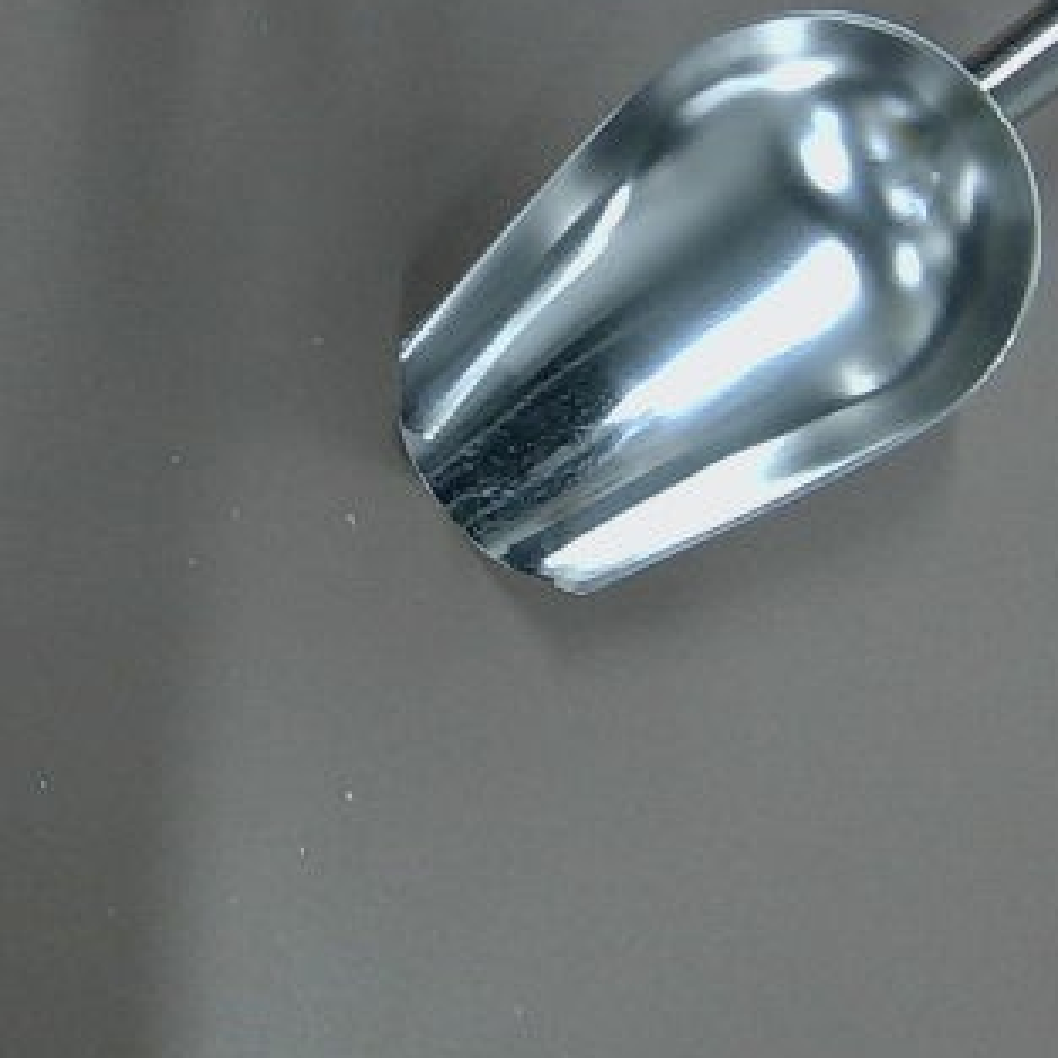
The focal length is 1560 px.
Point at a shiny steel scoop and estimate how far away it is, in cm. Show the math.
Position in the image: (779, 265)
Edge pixels: (810, 13), (988, 370)
Span in pixels = sqrt((988 - 810)**2 + (370 - 13)**2) = 399 px
Physical span ~ 8.7 cm
Distance from the camera = focal length * physical span / span in pixels = 1560 * 8.7 / 399 = 34.0 cm
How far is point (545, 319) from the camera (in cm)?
35.0
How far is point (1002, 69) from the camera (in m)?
0.341
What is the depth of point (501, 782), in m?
0.361
